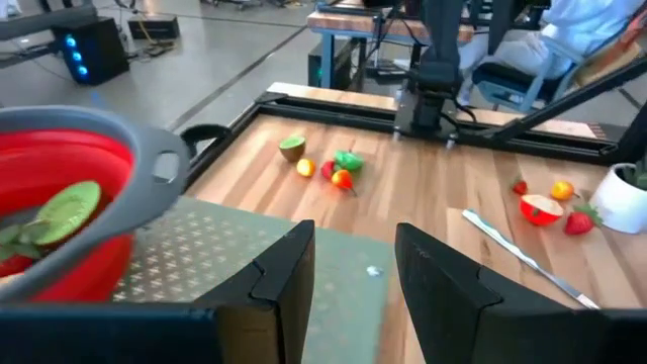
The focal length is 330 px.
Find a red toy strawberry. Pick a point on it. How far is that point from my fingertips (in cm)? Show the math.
Where the fingertips would meet: pixel (355, 241), depth ~ 11.0 cm
Red toy strawberry: pixel (582, 220), depth ~ 45.8 cm
Ahead = object depth - fingertip depth = 45.8 - 11.0 = 34.8 cm
Right of the fingertips ~ 35.4 cm
Down from the fingertips ~ 3.2 cm
Total distance = sqrt(ahead**2 + right**2 + down**2) = sqrt(34.8**2 + 35.4**2 + 3.2**2) = 49.7 cm
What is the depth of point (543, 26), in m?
1.540
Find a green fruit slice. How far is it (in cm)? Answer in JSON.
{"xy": [68, 208], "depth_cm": 22.3}
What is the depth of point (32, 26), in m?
2.764
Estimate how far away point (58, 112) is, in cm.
24.2
